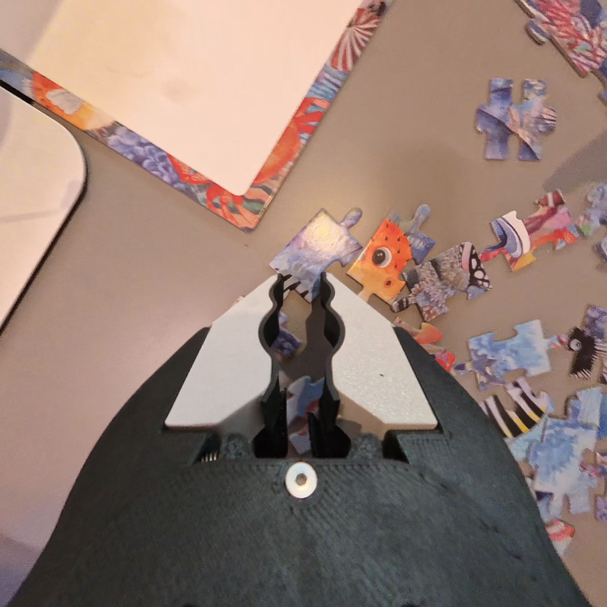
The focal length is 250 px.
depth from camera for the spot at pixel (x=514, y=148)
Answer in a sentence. The spot at pixel (x=514, y=148) lies at roughly 15.4 centimeters from the camera.
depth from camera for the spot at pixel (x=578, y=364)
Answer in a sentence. The spot at pixel (x=578, y=364) lies at roughly 16.2 centimeters from the camera.
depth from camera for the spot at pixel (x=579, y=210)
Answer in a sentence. The spot at pixel (x=579, y=210) lies at roughly 15.7 centimeters from the camera.
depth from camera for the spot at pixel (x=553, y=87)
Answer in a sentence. The spot at pixel (x=553, y=87) lies at roughly 15.4 centimeters from the camera.
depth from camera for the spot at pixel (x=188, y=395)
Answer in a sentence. The spot at pixel (x=188, y=395) lies at roughly 6.9 centimeters from the camera.
